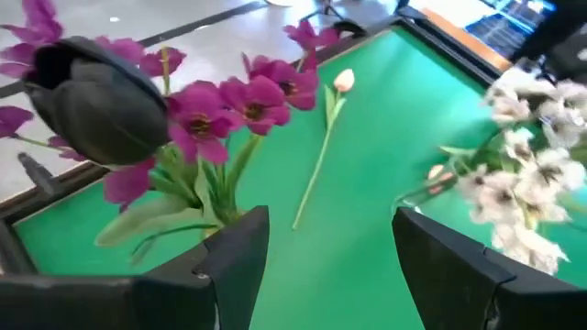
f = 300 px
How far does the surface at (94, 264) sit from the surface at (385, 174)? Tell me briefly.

I'd say 17 inches.

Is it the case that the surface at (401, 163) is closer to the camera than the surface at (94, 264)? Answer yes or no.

No

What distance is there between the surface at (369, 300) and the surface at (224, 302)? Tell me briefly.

Straight line: 15 inches.

